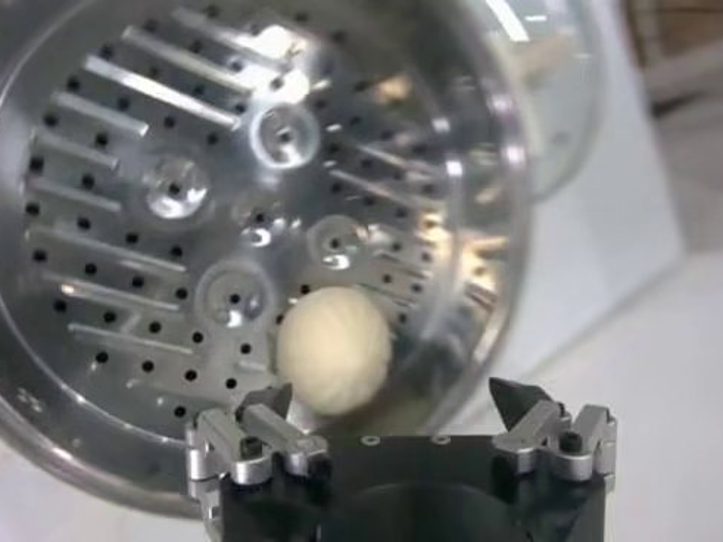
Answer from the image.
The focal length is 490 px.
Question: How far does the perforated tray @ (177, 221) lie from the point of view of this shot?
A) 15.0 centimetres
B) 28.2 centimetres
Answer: B

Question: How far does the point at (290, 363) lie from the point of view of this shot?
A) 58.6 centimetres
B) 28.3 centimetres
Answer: B

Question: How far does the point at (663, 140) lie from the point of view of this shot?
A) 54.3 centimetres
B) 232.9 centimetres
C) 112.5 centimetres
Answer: C

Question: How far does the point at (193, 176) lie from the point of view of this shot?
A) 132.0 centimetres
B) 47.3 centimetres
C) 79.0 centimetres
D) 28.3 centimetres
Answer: D

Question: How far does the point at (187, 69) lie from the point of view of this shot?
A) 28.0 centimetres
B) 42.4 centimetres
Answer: A

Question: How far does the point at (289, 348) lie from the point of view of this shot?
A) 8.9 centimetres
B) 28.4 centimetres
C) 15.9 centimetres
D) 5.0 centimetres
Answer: B

